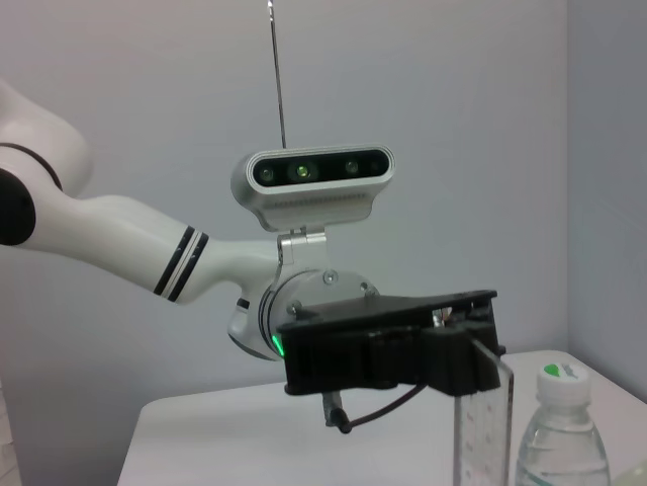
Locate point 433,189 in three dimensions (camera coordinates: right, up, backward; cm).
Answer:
(14.2, 7.5, -84.5)

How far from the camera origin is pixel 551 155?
0.861m

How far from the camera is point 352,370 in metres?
0.322

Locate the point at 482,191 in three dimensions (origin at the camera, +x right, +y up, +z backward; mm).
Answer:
(213, 73, -856)

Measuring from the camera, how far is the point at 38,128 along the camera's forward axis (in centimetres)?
47.0

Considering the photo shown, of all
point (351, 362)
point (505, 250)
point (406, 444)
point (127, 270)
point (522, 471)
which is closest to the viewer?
point (351, 362)

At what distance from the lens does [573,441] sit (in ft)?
1.278

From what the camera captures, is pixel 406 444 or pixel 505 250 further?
pixel 505 250

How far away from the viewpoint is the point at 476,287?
88.1 centimetres

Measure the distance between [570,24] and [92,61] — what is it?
615mm

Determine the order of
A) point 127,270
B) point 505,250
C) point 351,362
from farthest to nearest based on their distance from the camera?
point 505,250 > point 127,270 > point 351,362

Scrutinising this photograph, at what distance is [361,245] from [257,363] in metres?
0.220

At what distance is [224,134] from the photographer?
78.8 centimetres

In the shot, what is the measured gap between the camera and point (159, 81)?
0.764 metres

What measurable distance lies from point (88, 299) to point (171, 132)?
9.57 inches

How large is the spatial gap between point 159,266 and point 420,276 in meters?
0.475

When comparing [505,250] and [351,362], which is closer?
[351,362]

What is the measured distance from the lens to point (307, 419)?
73.6cm

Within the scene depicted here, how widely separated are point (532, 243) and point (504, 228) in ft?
0.158

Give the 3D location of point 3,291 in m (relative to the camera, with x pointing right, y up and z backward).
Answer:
(-0.415, -0.059, -0.786)

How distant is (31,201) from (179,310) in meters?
0.415

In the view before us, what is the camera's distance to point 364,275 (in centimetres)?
85.4

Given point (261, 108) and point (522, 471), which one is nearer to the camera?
point (522, 471)
